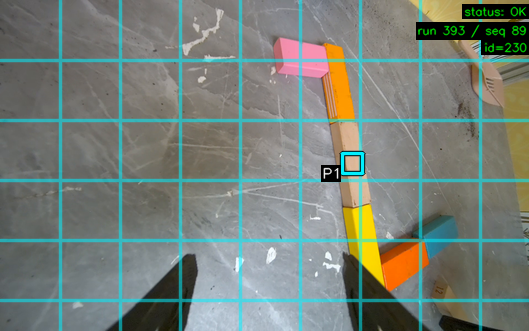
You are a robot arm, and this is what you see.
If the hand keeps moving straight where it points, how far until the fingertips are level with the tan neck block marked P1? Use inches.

4.6

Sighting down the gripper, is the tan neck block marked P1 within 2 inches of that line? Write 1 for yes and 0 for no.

0

